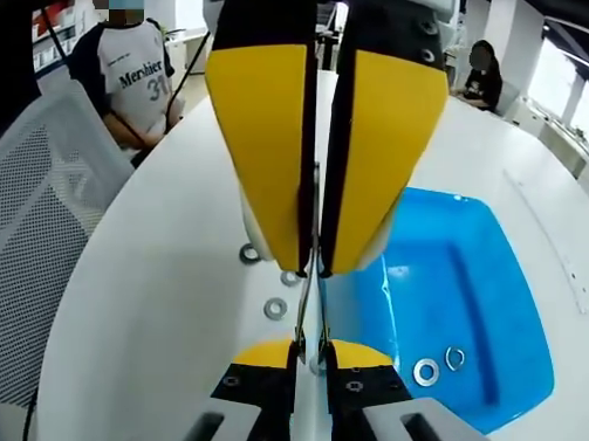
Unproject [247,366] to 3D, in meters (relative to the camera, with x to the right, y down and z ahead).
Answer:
(-0.018, 0.052, 0.077)

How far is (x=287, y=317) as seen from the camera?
0.153 meters

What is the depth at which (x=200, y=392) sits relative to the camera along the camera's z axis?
0.114 metres

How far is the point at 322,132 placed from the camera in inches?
13.06

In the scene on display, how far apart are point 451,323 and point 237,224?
0.628ft

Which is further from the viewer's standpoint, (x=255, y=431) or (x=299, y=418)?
(x=299, y=418)

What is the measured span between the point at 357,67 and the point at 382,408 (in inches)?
3.33

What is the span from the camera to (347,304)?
0.161 m

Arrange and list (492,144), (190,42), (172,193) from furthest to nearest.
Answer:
(190,42)
(492,144)
(172,193)

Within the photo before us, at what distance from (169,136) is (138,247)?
0.686 feet

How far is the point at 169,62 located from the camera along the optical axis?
67.3cm

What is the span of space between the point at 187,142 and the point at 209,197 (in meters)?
0.131

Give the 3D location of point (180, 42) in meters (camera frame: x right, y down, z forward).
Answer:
(-1.578, -2.376, 2.423)

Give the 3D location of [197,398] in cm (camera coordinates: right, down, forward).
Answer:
(-6.1, 10.4, 11.1)

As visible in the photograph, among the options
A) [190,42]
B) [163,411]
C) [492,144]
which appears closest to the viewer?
[163,411]

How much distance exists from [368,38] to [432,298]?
0.594 feet

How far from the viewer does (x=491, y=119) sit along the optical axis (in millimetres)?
568

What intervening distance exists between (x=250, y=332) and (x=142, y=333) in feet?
0.258

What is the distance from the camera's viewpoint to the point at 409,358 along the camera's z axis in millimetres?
130

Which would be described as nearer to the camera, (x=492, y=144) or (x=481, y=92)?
(x=492, y=144)

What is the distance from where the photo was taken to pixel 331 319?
15.3 centimetres

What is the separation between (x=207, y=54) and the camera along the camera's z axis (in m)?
3.057

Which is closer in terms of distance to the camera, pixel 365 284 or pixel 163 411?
pixel 163 411
